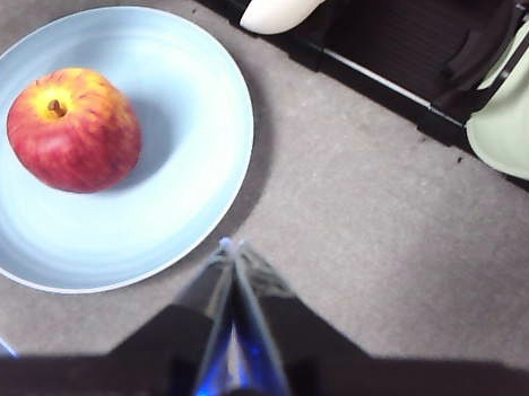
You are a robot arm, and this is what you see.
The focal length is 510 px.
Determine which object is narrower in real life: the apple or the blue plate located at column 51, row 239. apple
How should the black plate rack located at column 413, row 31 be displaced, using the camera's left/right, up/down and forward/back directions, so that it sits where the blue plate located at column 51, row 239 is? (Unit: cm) left by 24.0; down by 14.0; back by 3.4
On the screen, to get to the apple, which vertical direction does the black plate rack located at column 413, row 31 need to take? down
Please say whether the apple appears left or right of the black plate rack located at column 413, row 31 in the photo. left
